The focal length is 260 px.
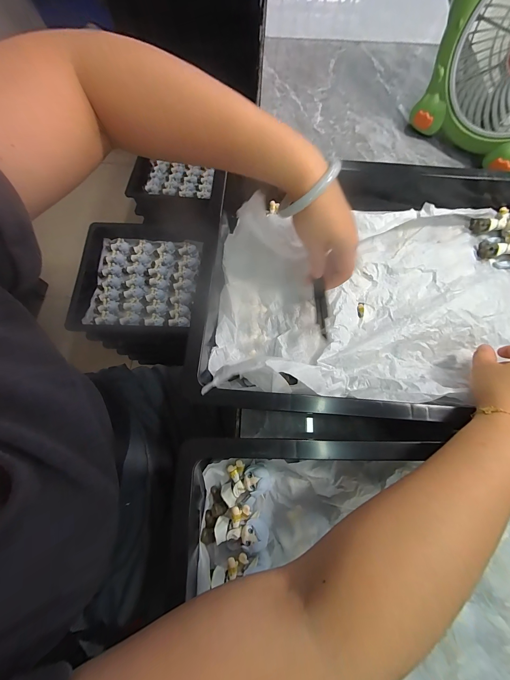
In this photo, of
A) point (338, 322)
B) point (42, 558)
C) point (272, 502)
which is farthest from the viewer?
point (338, 322)

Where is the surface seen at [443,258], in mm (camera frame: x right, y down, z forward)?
(247, -107, 346)

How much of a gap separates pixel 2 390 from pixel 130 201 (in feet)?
5.049

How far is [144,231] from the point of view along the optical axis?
2.435 feet

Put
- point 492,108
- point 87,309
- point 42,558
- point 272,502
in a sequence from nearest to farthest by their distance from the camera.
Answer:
point 42,558, point 272,502, point 492,108, point 87,309

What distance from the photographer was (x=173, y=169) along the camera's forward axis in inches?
41.05

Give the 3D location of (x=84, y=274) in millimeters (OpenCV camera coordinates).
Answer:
(-464, -177, 718)

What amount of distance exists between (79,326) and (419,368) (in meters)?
0.702

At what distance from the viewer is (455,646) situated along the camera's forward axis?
239 mm

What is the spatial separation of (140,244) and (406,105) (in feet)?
2.225

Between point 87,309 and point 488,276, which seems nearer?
point 488,276

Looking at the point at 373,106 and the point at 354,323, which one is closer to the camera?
the point at 354,323

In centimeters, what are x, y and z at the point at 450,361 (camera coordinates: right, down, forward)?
(23.1, 2.5, 31.3)

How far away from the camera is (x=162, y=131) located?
22.5 cm

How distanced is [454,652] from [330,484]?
16.9 cm

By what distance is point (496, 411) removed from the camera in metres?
0.212

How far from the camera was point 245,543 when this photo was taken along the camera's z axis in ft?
0.798

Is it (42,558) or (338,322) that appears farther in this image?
(338,322)

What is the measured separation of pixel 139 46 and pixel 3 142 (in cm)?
12.5

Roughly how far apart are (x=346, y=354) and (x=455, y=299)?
147 millimetres

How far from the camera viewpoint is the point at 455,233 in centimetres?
36.9

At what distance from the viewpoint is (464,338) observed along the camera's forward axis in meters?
0.309

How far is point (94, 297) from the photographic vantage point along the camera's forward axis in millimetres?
711
